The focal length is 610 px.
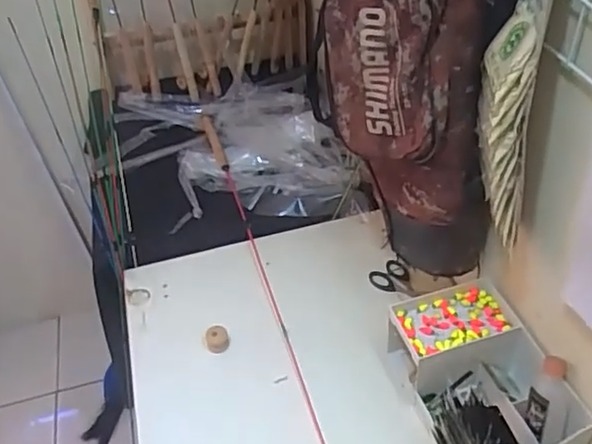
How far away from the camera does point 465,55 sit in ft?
2.082

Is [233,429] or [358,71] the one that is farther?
[233,429]

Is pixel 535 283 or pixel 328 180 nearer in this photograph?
pixel 535 283

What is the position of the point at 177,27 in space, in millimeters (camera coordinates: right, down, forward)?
(-242, -398, 1238)

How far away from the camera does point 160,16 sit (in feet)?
4.197

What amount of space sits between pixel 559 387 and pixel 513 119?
315mm

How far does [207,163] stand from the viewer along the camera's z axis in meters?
1.144

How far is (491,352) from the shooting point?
74.2 centimetres

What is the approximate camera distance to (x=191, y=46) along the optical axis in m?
1.433

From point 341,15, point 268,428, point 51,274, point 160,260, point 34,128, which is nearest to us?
point 341,15

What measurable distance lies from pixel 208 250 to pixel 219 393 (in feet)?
0.860

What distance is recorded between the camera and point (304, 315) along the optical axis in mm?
997

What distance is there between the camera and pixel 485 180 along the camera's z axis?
637 millimetres

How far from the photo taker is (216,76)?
1.348 meters

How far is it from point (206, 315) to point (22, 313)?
1.092 meters

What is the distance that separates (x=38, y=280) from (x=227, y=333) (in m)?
1.071

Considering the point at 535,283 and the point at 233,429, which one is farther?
the point at 233,429

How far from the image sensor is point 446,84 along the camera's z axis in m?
0.649

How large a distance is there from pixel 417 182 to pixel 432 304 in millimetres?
170

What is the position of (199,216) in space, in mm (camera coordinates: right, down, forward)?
(-172, -10, 1077)

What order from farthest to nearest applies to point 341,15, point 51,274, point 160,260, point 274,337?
point 51,274, point 160,260, point 274,337, point 341,15

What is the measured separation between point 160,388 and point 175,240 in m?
0.278

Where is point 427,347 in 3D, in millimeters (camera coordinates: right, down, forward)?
(164, 155, 754)
